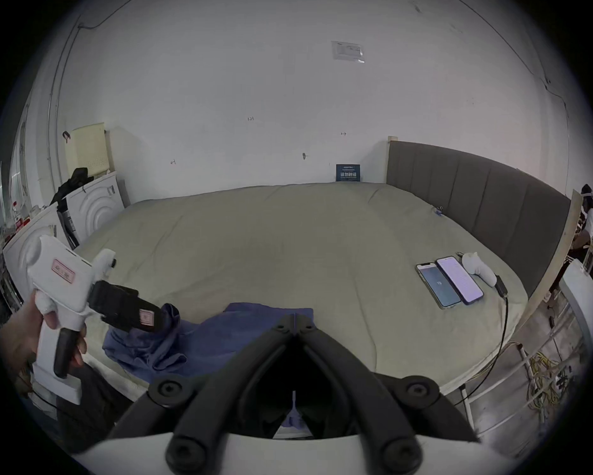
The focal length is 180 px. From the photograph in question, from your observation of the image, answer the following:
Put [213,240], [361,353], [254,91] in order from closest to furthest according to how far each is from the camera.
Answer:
[361,353] → [213,240] → [254,91]

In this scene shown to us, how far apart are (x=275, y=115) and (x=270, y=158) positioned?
288mm

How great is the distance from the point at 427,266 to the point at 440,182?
1.539ft

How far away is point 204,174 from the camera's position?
113.8 cm

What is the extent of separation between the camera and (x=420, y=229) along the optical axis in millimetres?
522

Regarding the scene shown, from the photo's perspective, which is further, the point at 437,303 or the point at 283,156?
the point at 283,156

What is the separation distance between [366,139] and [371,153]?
10.9cm

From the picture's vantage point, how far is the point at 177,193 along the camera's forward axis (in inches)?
46.55

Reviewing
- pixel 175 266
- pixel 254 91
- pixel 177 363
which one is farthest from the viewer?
pixel 254 91

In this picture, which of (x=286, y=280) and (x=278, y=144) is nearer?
(x=286, y=280)

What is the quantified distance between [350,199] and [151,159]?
1.48 metres

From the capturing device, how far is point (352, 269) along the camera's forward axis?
40.7cm

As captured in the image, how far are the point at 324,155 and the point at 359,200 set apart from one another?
52.0 cm

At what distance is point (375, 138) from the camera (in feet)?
3.49

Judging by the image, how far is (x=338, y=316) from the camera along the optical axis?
0.993 feet

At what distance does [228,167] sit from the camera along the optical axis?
112.8 centimetres

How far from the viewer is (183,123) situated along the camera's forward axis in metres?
0.93

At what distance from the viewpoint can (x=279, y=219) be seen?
655 millimetres

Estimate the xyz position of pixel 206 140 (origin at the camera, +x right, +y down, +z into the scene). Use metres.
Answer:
(-0.618, -0.663, 1.021)

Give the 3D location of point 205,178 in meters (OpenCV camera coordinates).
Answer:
(-0.659, -0.423, 1.153)

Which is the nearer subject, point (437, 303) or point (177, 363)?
point (177, 363)

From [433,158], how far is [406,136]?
0.60 metres

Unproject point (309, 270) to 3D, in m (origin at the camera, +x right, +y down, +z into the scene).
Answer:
(0.030, 0.076, 0.414)
